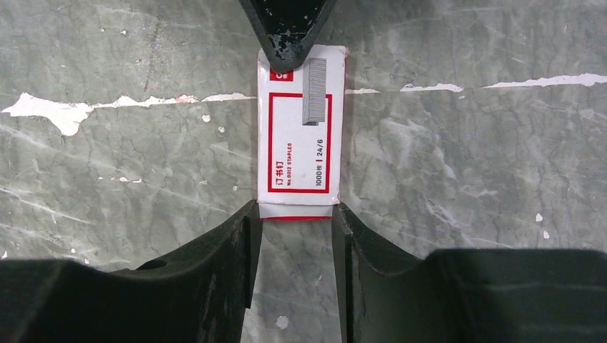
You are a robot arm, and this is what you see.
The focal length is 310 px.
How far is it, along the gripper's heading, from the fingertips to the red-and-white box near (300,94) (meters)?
0.03
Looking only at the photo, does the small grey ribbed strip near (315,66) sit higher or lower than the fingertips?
higher
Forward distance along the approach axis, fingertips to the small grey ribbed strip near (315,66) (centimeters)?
3
